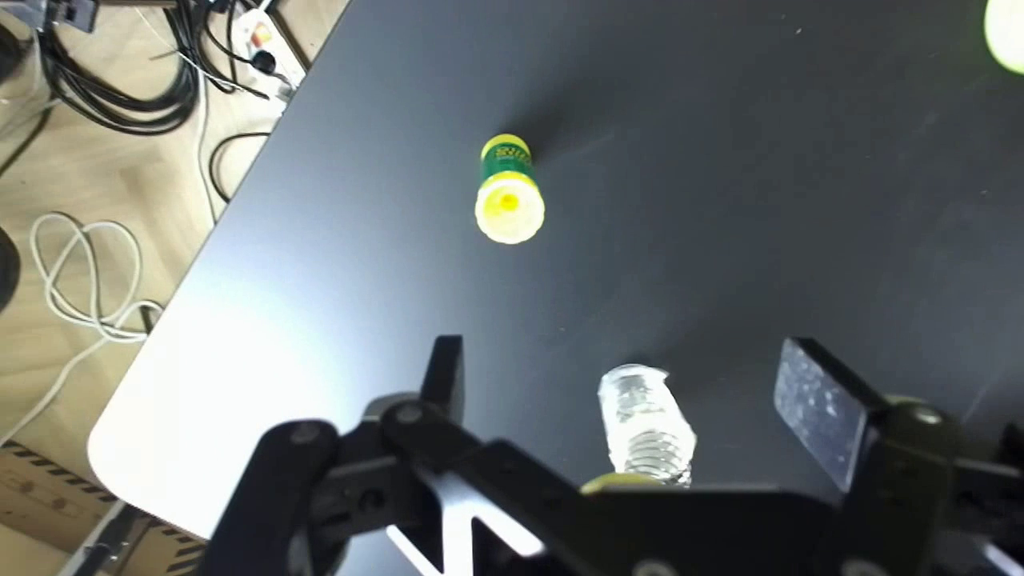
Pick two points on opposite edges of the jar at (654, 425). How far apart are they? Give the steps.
True size ≈ 5.4 cm
Opposite edges: (606, 435), (685, 420)
Size in pixels = sqrt((685 - 606)^2 + (435 - 420)^2) = 80 px
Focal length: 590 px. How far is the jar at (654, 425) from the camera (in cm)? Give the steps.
Distance from the camera = focal length * true size / size in pixels = 590 * 5.4 / 80 = 39.8 cm
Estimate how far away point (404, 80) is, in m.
0.352
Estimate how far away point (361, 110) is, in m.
0.358
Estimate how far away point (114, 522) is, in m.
1.408
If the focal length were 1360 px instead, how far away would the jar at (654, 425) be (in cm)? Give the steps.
Distance from the camera = focal length * true size / size in pixels = 1360 * 5.4 / 80 = 91.8 cm
